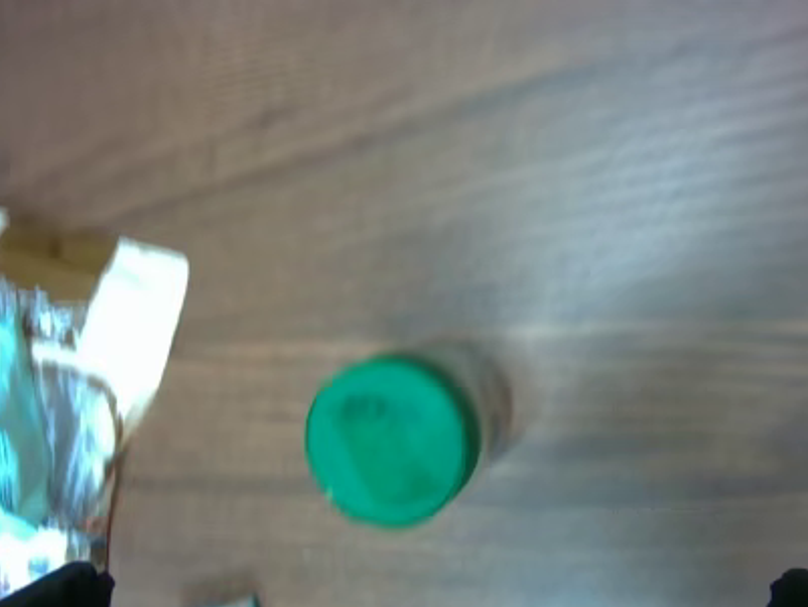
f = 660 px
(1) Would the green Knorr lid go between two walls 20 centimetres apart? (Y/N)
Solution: Y.
